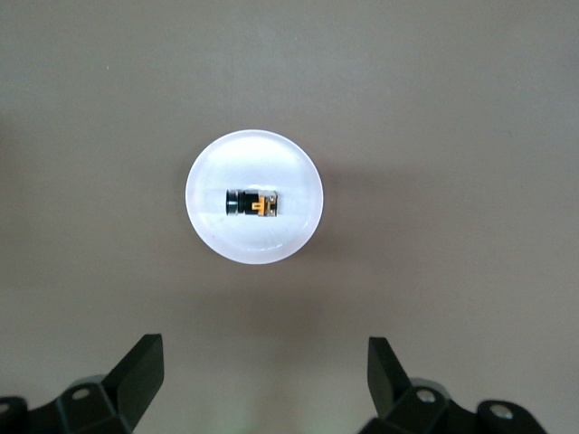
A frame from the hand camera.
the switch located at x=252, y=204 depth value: 45.3 centimetres.
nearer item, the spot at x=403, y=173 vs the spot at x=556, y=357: The spot at x=403, y=173.
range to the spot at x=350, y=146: 47.2 centimetres.
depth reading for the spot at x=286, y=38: 43.6 centimetres.
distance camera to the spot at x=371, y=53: 44.1 centimetres.
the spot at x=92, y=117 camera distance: 46.1 centimetres.
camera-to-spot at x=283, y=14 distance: 42.8 centimetres.
